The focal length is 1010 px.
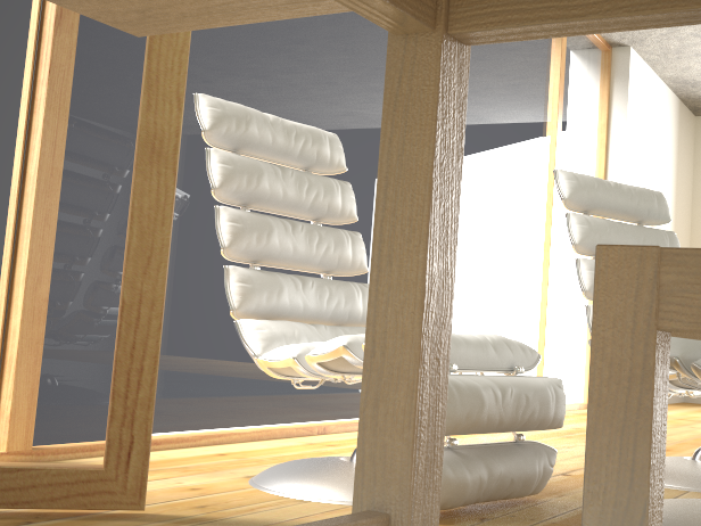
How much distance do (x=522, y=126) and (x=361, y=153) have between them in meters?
1.75

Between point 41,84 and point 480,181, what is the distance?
10.7 feet

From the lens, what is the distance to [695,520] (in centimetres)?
201

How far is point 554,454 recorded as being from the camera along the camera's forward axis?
2449mm

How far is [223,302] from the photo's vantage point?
3254mm

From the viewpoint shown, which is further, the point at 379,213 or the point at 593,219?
the point at 593,219

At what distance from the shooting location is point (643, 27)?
0.77 meters

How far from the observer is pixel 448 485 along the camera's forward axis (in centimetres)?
210

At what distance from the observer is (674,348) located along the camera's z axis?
77.1 inches

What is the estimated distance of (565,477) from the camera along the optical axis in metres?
2.94

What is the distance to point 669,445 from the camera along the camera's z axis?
4.20 metres

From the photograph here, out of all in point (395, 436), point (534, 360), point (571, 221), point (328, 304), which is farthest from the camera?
point (571, 221)

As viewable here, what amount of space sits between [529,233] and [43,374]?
3975 mm

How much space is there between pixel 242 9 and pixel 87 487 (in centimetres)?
113

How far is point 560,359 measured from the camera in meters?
6.06

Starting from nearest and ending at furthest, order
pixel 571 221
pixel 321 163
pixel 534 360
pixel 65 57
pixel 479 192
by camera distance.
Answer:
pixel 65 57, pixel 534 360, pixel 321 163, pixel 571 221, pixel 479 192

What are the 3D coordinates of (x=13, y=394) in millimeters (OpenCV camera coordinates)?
(-619, 241, 1917)

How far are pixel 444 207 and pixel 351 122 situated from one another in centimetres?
309

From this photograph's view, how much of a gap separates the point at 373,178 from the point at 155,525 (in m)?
2.35

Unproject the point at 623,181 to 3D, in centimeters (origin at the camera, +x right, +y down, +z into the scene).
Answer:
(183, -54, 664)

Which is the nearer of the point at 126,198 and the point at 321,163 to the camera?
the point at 126,198

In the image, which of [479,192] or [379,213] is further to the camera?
[479,192]

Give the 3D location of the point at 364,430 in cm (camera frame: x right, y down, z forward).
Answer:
(1, 14, 83)
